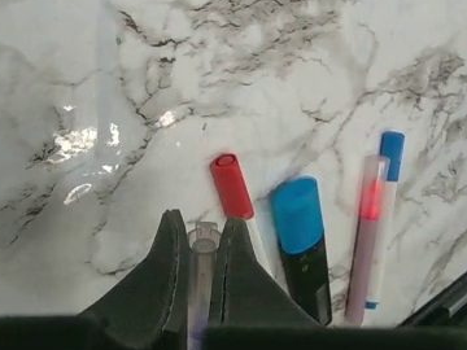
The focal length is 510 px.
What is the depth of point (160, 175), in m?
0.205
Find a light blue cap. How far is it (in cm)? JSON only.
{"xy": [297, 208], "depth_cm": 25.0}
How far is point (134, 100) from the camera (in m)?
0.188
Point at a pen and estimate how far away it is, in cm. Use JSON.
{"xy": [375, 165], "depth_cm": 31.2}
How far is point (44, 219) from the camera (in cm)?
17.5
